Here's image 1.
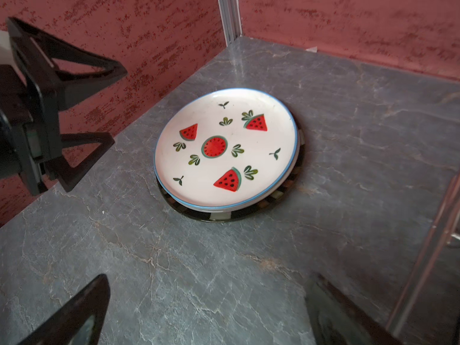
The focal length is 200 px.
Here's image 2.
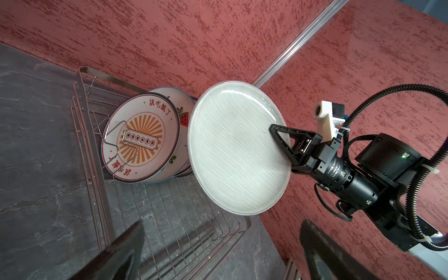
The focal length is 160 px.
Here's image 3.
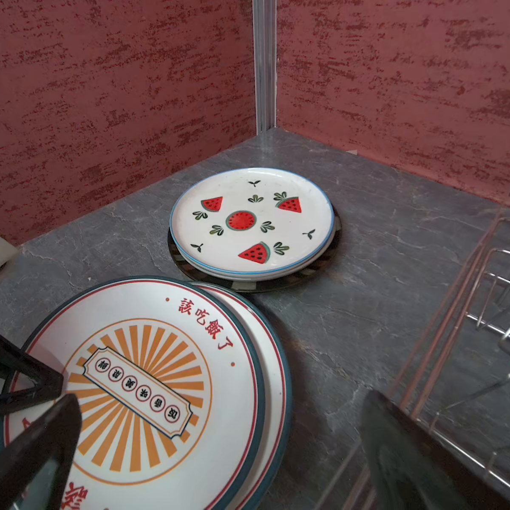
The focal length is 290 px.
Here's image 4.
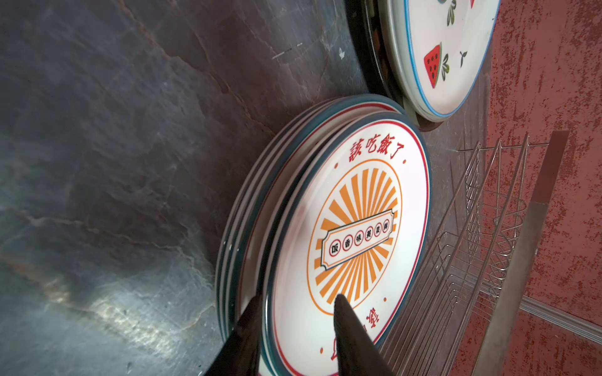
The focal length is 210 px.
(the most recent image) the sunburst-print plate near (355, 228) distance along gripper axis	6.1 centimetres
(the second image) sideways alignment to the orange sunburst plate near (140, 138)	16.7 centimetres to the left
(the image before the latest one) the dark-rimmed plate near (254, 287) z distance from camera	30.2 centimetres
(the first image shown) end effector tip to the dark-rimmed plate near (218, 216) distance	15.2 centimetres
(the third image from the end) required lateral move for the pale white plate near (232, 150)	Right
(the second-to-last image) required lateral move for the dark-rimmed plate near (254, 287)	Right
